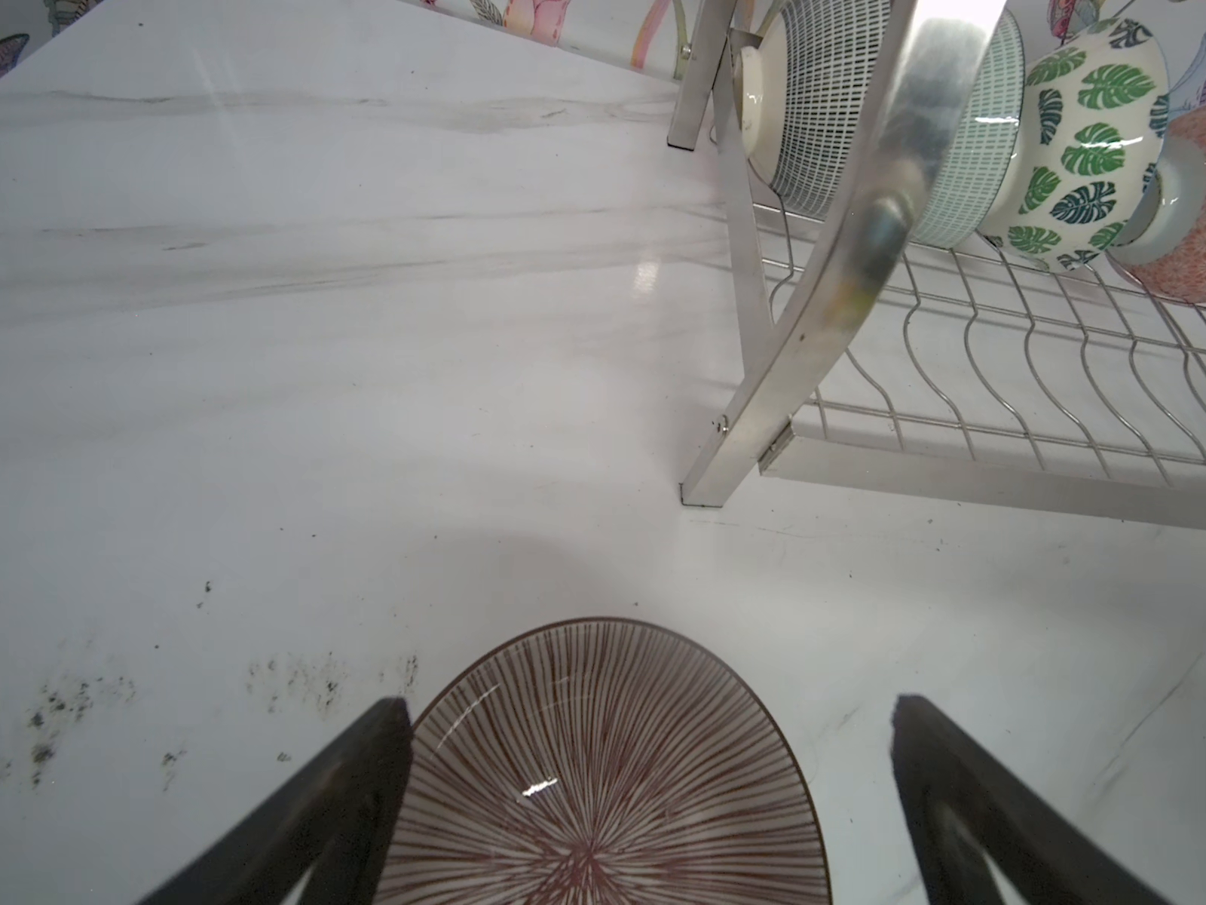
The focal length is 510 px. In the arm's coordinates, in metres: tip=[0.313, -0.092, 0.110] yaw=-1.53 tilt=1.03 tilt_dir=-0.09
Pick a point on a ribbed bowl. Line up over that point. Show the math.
Ribbed bowl: at (602, 800)
Spot straight below the gripper: (592, 750)
Error right in the picture ≈ 0.005 m
Error up in the picture ≈ -0.013 m
Picture right, in the arm's axes = (cos(yaw), sin(yaw)) = (cos(-1.53), sin(-1.53)) = (0.041, -0.999)
Picture up, in the arm's axes = (-sin(yaw), cos(yaw)) = (0.999, 0.041)
Move = error right · picture right + error up · picture up = 0.005 · (0.041, -0.999) + (-0.013) · (0.999, 0.041) = (-0.013, -0.006) m
Target = tip + move = (0.313, -0.092) + (-0.013, -0.006) = (0.300, -0.098) m
Distance to move = √((-0.013)² + (-0.006)²) = 0.014 m
Lined up before the move (within 0.02 m)? 0.014 < 0.02, so yes
